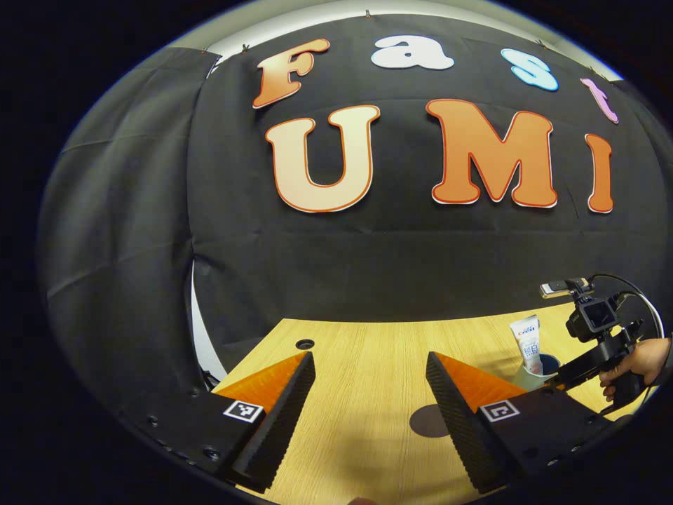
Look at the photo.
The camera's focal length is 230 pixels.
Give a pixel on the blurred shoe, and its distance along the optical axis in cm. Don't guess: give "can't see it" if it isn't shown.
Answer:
can't see it
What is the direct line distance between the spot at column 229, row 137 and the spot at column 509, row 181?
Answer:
85.7 cm
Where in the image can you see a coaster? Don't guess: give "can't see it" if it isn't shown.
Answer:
column 428, row 421
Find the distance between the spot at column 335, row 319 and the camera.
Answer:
73.4 cm
